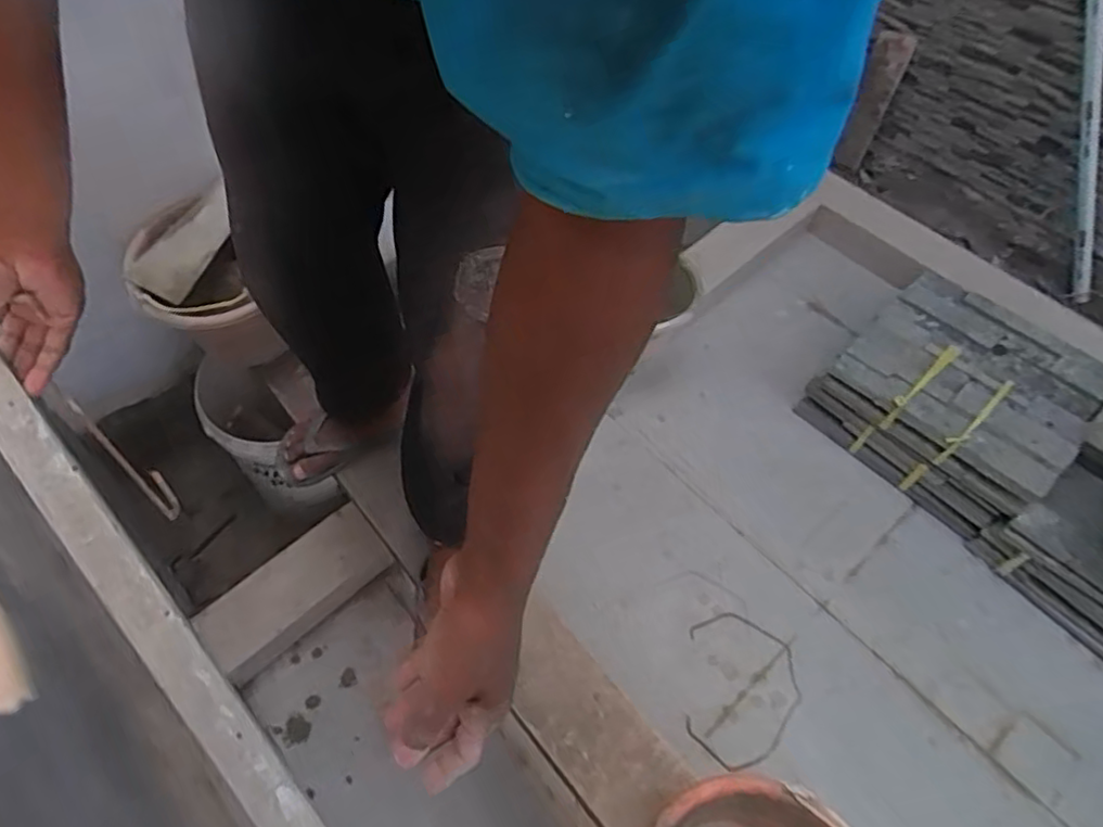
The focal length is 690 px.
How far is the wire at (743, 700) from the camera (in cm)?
118.8
